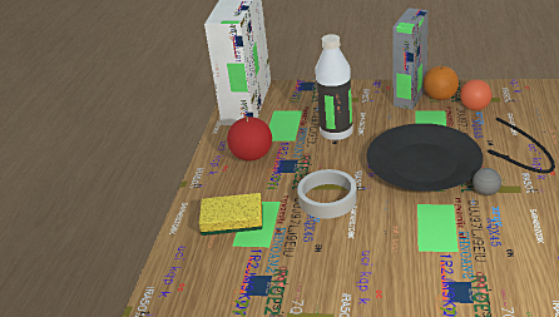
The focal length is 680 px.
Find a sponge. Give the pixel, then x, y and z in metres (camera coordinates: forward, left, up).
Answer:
(231, 214), at (1.020, 0.071, -0.083)

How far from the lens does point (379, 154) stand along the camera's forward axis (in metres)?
1.12

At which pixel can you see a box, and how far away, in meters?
(410, 57), 1.187 meters

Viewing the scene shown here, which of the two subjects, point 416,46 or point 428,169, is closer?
point 428,169

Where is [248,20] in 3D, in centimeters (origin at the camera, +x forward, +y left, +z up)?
(119.3, 5.5, 24.5)

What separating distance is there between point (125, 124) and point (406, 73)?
1610 mm

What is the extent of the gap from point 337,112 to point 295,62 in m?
1.76

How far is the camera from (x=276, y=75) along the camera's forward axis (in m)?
2.80

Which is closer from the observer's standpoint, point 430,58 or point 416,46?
point 416,46

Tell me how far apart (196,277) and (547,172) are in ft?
1.86

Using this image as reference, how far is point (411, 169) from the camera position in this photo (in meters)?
1.10

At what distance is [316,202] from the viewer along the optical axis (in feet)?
3.36

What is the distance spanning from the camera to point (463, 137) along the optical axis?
3.721ft

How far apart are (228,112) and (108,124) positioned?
147.3 centimetres

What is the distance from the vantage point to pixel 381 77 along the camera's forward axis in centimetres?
271.2

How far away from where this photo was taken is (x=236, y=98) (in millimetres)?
1228

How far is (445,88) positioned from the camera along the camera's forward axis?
1230 mm

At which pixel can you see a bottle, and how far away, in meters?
[334,90], 1.136 meters

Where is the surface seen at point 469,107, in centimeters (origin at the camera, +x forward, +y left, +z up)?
(121.2, -34.7, 9.4)
